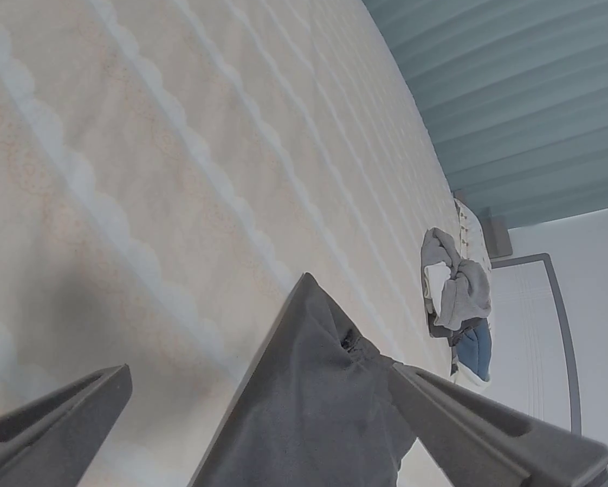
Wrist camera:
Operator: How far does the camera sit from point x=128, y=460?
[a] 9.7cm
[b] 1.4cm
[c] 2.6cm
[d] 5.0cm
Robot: a
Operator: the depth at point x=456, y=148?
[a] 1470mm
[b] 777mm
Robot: a
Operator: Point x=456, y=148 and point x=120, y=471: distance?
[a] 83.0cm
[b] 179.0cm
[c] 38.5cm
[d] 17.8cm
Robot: b
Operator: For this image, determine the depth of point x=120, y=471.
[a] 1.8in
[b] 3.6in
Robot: b
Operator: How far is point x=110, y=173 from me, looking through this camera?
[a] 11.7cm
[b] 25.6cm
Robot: a
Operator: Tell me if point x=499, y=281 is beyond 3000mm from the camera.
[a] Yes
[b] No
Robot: b
